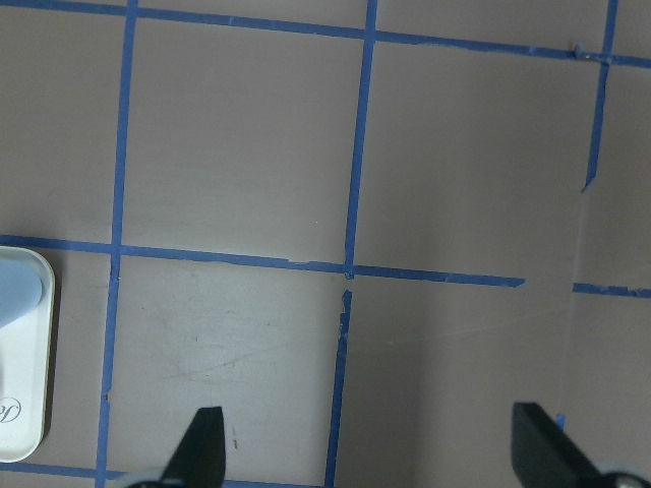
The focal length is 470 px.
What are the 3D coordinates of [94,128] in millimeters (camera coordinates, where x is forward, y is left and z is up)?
(478, 237, 119)

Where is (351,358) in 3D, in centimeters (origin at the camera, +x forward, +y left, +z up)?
(49.7, -2.4, -11.9)

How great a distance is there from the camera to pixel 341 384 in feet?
1.636

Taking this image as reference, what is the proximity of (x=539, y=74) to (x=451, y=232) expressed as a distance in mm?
185

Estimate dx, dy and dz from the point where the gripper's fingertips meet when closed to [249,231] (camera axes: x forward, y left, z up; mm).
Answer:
(327, 94, 73)

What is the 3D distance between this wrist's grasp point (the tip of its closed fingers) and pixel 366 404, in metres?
0.359

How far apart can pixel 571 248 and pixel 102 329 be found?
497 millimetres

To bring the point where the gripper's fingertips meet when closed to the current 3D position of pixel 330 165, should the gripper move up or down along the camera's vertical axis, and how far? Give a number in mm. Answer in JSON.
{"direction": "up", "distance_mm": 141}

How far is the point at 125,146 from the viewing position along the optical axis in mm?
480

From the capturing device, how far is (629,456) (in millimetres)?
510

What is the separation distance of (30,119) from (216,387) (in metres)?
0.334

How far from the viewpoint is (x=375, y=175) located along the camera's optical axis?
1.598 ft

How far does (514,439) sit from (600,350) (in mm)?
430

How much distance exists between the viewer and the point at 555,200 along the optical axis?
49.2 centimetres

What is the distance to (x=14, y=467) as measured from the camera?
0.496 meters

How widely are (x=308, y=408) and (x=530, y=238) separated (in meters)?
0.294

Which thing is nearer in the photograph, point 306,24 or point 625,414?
point 306,24

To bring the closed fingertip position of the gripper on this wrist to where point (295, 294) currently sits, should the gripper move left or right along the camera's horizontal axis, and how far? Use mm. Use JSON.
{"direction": "left", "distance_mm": 47}

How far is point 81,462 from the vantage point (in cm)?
49.7

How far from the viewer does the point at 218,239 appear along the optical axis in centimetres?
48.7

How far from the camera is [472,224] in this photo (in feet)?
1.614

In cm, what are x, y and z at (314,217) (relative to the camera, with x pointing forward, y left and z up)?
(48.8, 1.4, 3.0)

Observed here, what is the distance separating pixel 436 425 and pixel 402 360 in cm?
8.0
